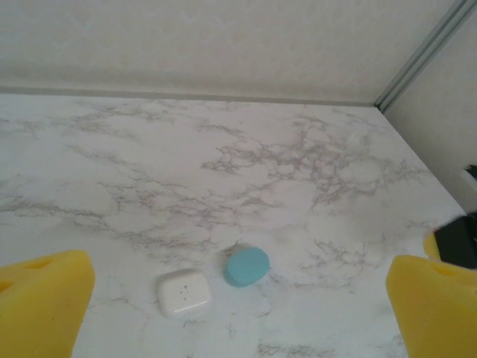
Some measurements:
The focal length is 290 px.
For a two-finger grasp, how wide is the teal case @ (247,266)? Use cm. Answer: About 4.1 cm.
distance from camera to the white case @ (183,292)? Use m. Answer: About 0.323 m.
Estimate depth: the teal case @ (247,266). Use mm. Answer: About 363 mm.
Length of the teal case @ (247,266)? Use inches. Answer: About 2.4 in.
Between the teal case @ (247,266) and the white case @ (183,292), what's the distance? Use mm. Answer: About 84 mm.
